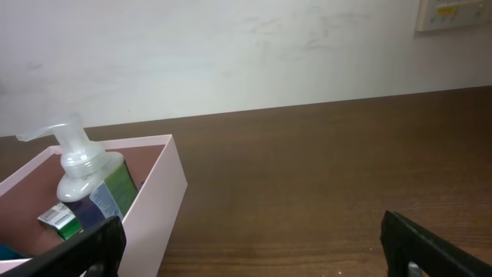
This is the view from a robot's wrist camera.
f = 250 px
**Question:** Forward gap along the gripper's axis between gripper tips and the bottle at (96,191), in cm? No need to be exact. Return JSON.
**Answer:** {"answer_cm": 14}

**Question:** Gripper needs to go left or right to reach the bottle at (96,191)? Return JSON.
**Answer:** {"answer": "left"}

